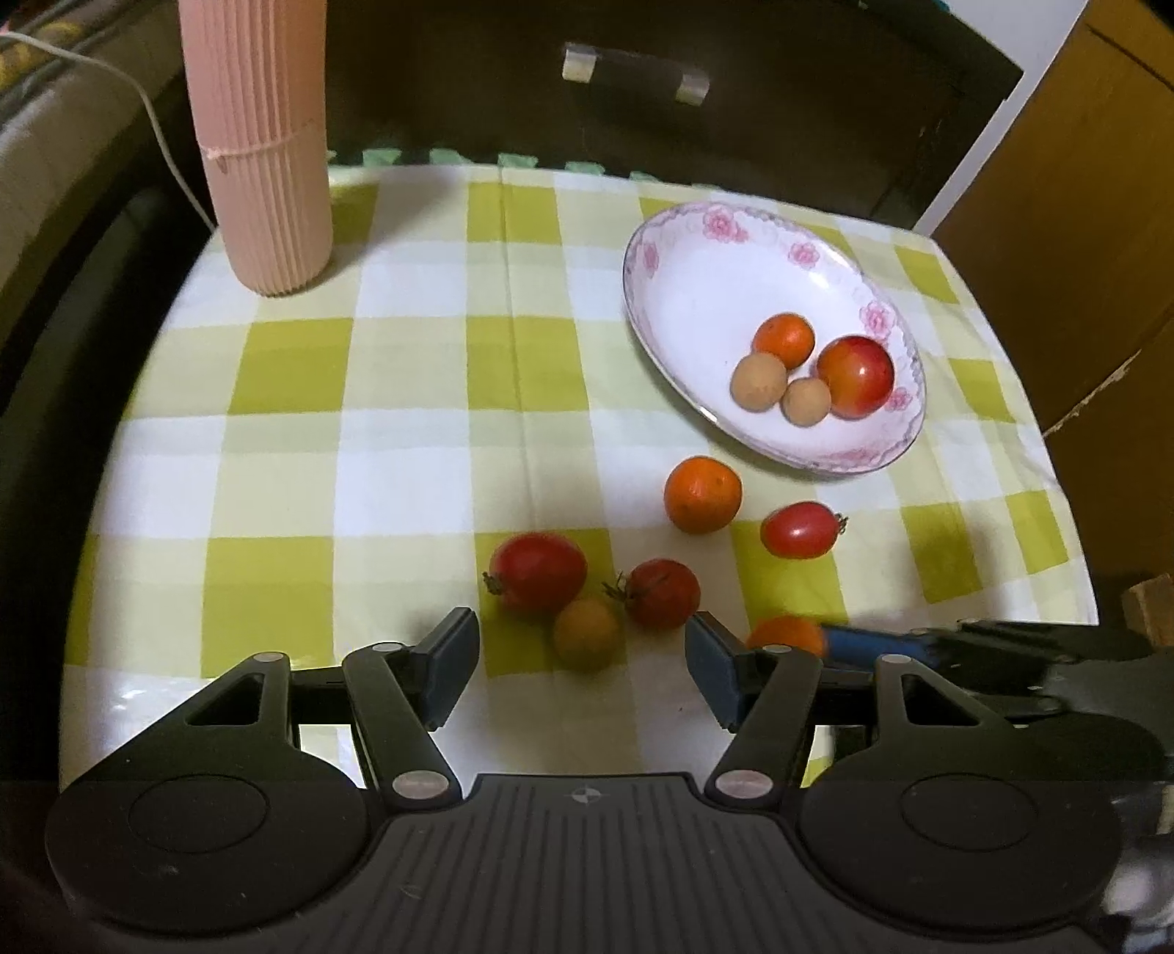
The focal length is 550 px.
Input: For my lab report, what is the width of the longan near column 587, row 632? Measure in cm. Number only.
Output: 2.6
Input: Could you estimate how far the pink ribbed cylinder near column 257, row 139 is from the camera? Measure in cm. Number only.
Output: 15.0
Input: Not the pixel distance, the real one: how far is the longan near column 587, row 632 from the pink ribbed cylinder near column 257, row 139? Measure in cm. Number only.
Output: 22.8
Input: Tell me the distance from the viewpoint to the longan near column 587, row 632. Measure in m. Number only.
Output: 0.186
